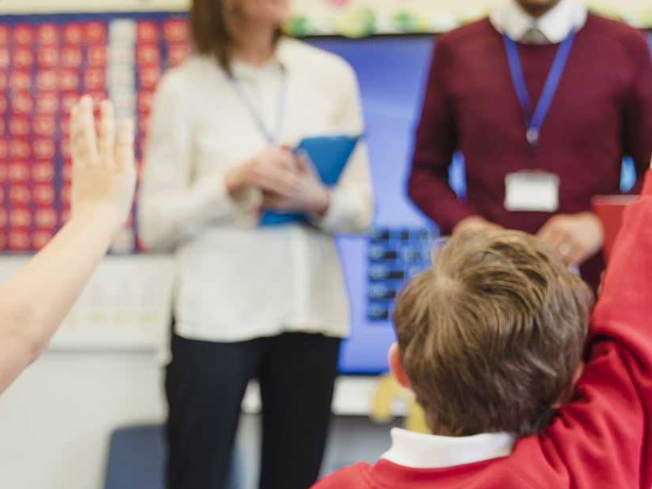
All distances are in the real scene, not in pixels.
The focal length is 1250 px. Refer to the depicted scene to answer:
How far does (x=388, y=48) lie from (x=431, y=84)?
686 millimetres

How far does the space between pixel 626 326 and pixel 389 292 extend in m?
2.15

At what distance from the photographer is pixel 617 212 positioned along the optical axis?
2213mm

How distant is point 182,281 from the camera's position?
9.58 ft

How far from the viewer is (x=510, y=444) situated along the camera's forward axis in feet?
4.53

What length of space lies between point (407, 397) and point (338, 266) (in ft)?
2.07

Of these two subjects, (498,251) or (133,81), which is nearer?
(498,251)

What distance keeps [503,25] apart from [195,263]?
2.93 feet

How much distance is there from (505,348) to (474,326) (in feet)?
0.14

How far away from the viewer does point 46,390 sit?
12.5 ft

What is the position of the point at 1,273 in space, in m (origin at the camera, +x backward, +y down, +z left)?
(-3.81, 0.09, 1.00)

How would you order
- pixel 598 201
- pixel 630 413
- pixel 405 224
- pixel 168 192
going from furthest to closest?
pixel 405 224
pixel 168 192
pixel 598 201
pixel 630 413

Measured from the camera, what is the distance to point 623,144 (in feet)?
9.61

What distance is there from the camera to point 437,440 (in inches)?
53.5

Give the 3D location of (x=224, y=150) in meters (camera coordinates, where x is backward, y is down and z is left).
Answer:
(-3.02, -0.23, 0.24)

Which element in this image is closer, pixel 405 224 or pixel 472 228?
pixel 472 228

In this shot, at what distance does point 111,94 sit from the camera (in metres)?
3.80

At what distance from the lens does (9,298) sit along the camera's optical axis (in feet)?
3.58

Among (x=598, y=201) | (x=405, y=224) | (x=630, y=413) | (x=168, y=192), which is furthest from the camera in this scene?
(x=405, y=224)

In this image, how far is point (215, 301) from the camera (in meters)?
2.87

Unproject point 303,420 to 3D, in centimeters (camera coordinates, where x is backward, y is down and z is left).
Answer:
(-292, 41, 5)

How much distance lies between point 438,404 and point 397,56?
7.64 feet

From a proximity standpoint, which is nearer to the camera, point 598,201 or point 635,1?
point 598,201
